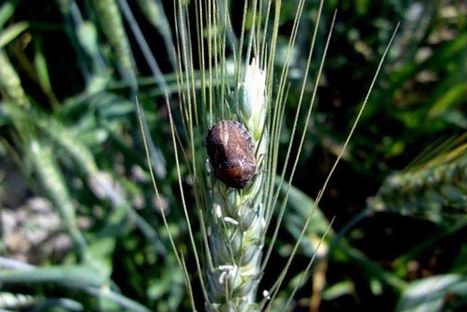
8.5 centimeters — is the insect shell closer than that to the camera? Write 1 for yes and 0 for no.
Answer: 0
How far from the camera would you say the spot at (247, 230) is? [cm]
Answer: 17.0
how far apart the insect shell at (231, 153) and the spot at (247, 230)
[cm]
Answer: 1.9
